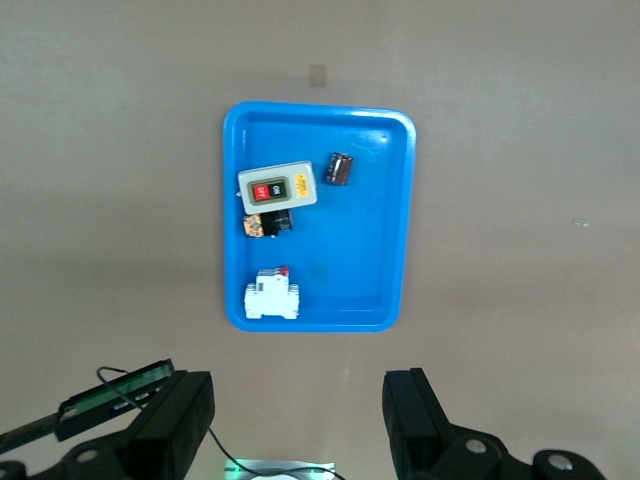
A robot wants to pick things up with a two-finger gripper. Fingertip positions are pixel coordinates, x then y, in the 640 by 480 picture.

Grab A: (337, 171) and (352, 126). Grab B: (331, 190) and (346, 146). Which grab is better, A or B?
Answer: B

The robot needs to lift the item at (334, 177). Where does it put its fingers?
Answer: [[321, 163], [354, 173]]

